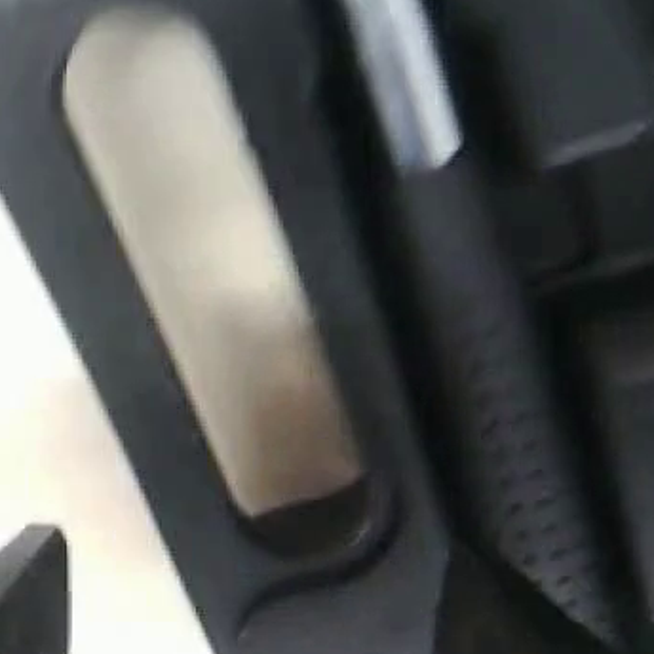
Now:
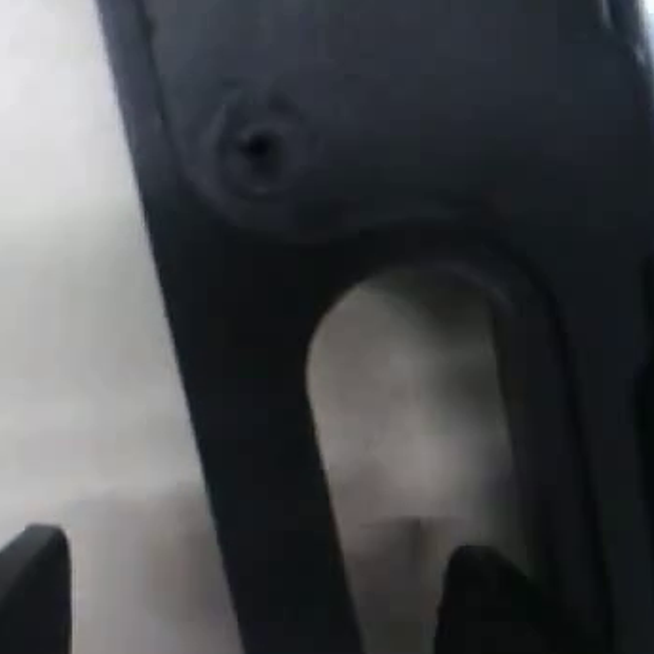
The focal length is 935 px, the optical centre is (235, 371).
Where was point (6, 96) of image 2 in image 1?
out of view
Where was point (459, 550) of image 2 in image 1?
on the gripper
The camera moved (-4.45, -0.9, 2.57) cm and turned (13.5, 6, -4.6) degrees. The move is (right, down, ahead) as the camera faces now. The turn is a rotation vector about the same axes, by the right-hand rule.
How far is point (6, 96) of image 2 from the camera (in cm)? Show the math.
In image 1: out of view, so can't triangulate
Depth by eye ≈ 12.9 cm
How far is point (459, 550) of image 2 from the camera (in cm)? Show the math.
In image 1: it moves with the camera, so can't triangulate
Depth by eye ≈ 11.5 cm
